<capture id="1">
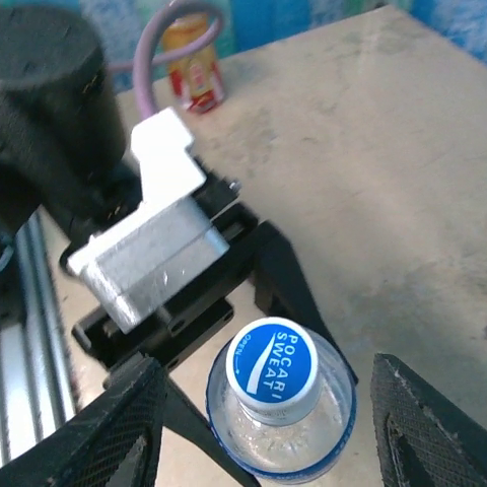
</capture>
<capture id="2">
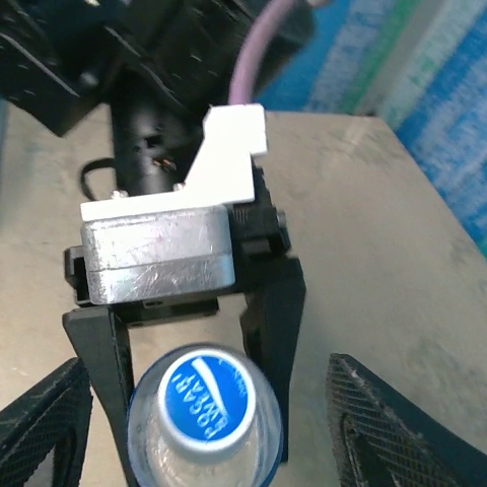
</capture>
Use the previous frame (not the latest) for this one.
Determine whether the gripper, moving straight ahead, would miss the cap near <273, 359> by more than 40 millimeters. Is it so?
no
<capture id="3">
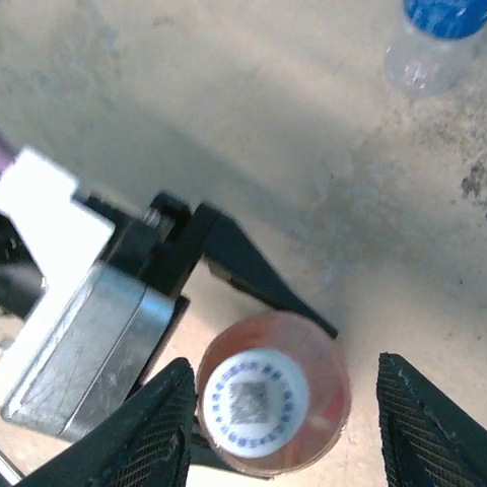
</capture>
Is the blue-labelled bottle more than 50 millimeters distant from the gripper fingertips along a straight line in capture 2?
no
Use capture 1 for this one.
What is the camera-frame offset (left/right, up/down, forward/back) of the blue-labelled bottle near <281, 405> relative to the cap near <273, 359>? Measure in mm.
right by 2 millimeters / down by 12 millimeters / back by 5 millimeters
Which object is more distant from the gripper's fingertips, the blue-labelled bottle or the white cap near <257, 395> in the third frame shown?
the blue-labelled bottle
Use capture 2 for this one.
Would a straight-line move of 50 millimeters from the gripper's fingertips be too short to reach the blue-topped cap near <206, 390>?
no
